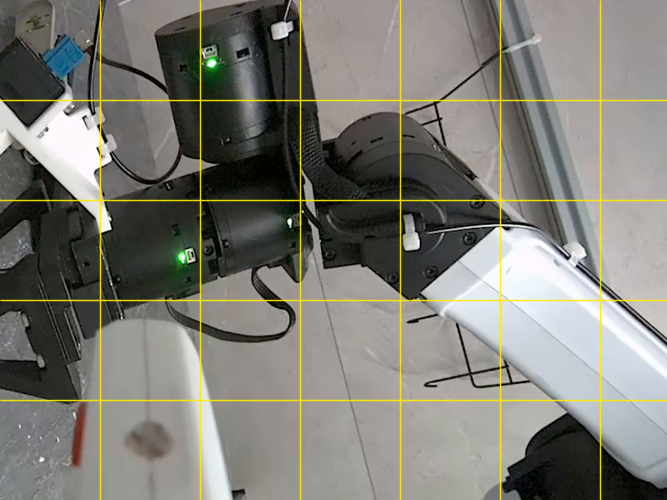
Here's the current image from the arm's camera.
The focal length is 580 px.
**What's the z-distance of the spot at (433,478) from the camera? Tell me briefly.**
Around 83.1 cm.

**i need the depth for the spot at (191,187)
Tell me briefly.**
Estimated at 29.6 cm.

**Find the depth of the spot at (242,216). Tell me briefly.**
29.6 cm or so.

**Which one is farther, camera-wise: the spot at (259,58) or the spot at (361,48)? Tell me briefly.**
The spot at (361,48) sits farther back.

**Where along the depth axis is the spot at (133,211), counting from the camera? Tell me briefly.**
28.2 cm.

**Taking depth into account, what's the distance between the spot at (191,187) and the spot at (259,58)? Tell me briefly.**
Around 6.9 cm, point to point.

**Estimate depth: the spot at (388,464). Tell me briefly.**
About 83.4 cm.

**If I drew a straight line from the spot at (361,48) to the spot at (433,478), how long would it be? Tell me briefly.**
Best guess: 53.8 cm.

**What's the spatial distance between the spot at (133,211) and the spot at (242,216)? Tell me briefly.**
Looks like 5.6 cm.

